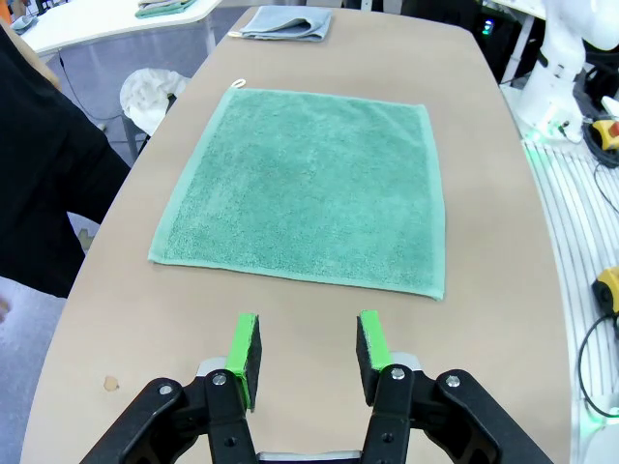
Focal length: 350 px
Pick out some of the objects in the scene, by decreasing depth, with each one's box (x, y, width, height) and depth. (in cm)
1. white cloth: [120, 69, 70, 67]; 126.2 cm
2. folded blue towel: [240, 6, 92, 36]; 69.1 cm
3. green towel: [149, 89, 296, 211]; 43.7 cm

